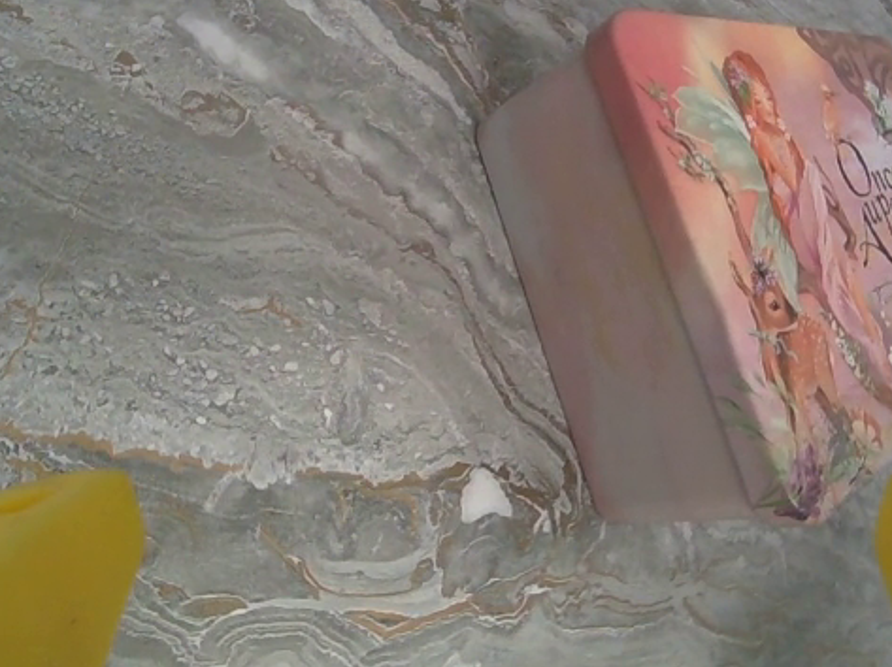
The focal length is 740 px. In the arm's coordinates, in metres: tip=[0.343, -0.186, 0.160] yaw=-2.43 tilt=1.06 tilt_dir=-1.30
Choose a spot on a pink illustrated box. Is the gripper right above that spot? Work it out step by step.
Pink illustrated box: at (764, 294)
Where the gripper would land: (184, 555)
Error right in the picture ≈ 0.149 m
Error up in the picture ≈ 0.081 m
Picture right, in the arm's axes = (cos(yaw), sin(yaw)) = (cos(-2.43), sin(-2.43)) = (-0.757, -0.653)
Picture up, in the arm's axes = (-sin(yaw), cos(yaw)) = (0.653, -0.757)
Move = error right × picture right + error up × picture up = 0.149 × (-0.757, -0.653) + 0.081 × (0.653, -0.757) = (-0.060, -0.159) m
Target = tip + move = (0.343, -0.186) + (-0.060, -0.159) = (0.283, -0.345) m
Length of the move = √((-0.060)² + (-0.159)²) = 0.170 m
Lined up (within 0.02 m)? 0.170 ≥ 0.02, so no
